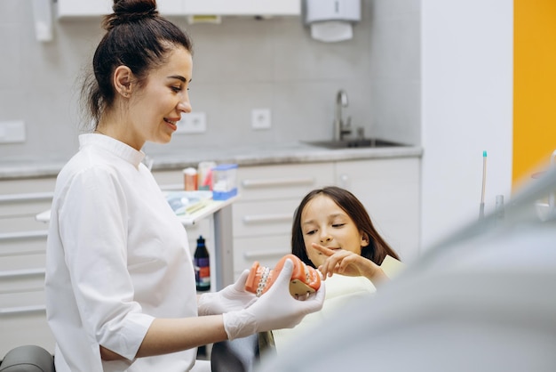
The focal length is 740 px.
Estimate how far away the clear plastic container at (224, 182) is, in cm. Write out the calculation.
Edges: (225, 163), (224, 200)
Real span: about 14.0 cm
Span in pixels = sqrt((225 - 224)^2 + (200 - 163)^2) = 37 px
Distance from the camera = focal length * real span / span in pixels = 740 * 14.0 / 37 = 280.0 cm
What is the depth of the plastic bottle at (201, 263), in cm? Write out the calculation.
Edges: (200, 235), (202, 291)
Real span: about 23.3 cm
Span in pixels = sqrt((202 - 200)^2 + (291 - 235)^2) = 56 px
Distance from the camera = focal length * real span / span in pixels = 740 * 23.3 / 56 = 307.9 cm
